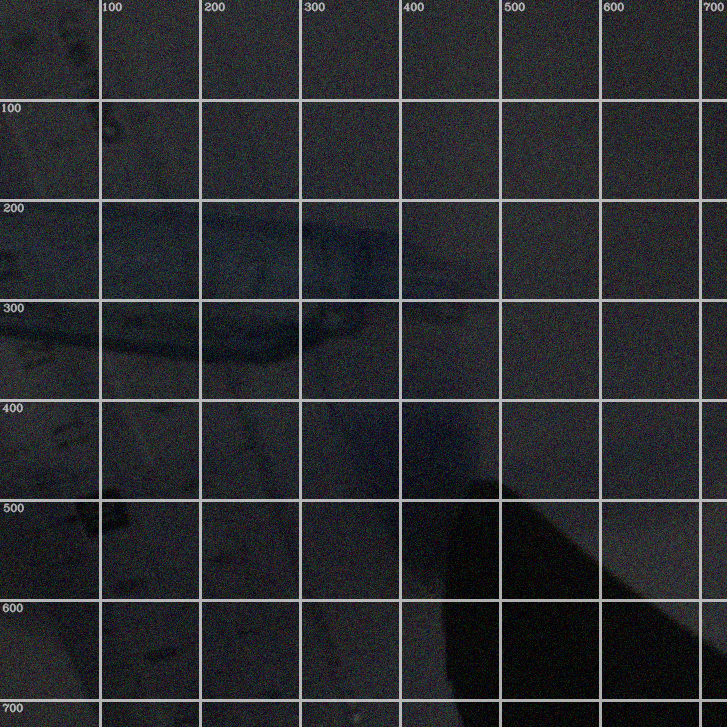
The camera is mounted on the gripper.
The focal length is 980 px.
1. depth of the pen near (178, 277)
roughly 10.3 centimetres
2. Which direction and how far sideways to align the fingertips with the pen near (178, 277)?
left: 0.4 centimetres
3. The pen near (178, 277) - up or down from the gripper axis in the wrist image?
up
